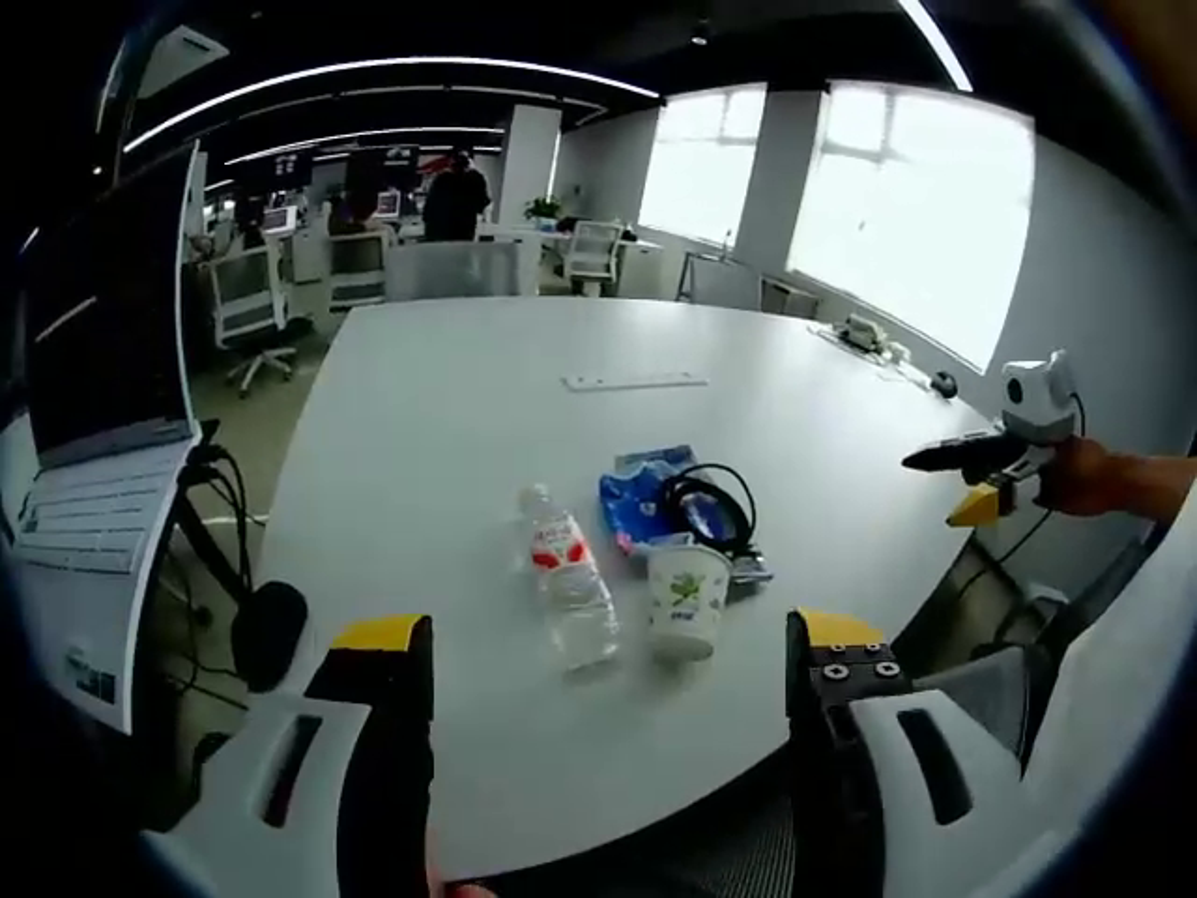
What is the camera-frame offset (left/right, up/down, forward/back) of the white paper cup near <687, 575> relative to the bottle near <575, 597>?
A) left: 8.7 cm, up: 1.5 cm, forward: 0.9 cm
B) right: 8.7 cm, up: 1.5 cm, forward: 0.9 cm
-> B
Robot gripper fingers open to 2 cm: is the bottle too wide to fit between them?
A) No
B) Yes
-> B
